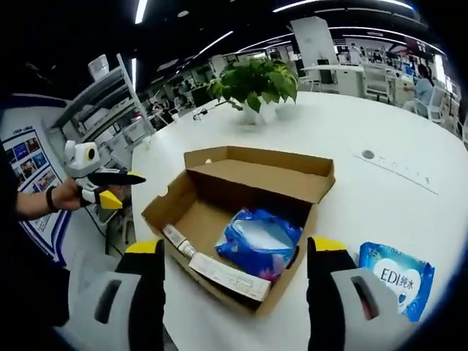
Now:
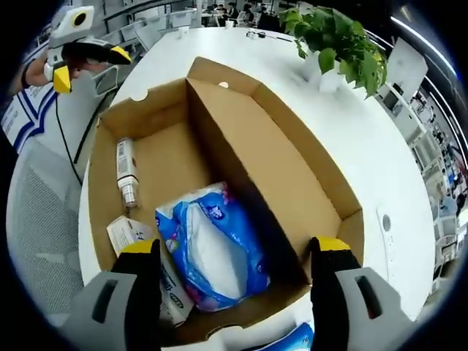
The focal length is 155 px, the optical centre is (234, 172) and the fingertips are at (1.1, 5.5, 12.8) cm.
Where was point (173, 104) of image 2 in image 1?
[187, 189]
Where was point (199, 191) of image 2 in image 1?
[233, 216]
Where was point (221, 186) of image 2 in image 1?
[243, 208]
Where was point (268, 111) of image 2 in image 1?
[244, 160]
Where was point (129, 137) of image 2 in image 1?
[169, 223]
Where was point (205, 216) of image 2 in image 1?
[244, 222]
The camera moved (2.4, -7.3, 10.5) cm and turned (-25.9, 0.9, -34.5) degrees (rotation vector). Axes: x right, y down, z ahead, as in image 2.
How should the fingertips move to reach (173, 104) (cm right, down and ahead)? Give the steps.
In image 1: (187, 189)
Lens distortion: too large to triangulate
Depth by eye ≈ 22.0 cm
Right of the camera ≈ -9.9 cm
Down from the camera ≈ -11.1 cm
Offset = (right, down, depth) - fingertips = (-9.9, -11.1, 22.0) - (1.1, 5.5, 12.8) = (-11.0, -16.6, 9.2) cm
Between the fingers? no
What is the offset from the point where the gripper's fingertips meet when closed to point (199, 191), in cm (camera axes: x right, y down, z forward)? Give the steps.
In image 1: (233, 216)
Lens distortion: small
With the camera's turn undone = (233, 216) rotated by (25.9, -0.9, 34.5) degrees = (227, 140)
Parallax in y = 140 - 191 = -51 px
Pixels from centre = 140 - 172 = -32 px
Depth = (focal length × move down - pixels from centre × move ahead) / parallax = (155 × (-7.3) - (-32) × 10.5) / (-51) = (-1131.5 - (-336)) / (-51) = -795.5 / (-51) = 15.6 cm
Right of the camera = (x - centre x) × depth / focal length = (199 - 234) × 15.6 / 155 = -3.5 cm
Down from the camera = (y - centre y) × depth / focal length = (191 - 172) × 15.6 / 155 = 1.9 cm
Offset = (right, down, depth) - fingertips = (-3.5, 1.9, 15.6) - (1.1, 5.5, 12.8) = (-4.6, -3.6, 2.8) cm
Between the fingers? no
